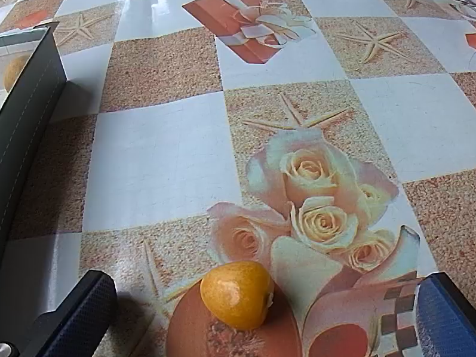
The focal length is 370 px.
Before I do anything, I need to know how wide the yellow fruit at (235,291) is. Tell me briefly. The true width of the yellow fruit at (235,291) is 2.0cm.
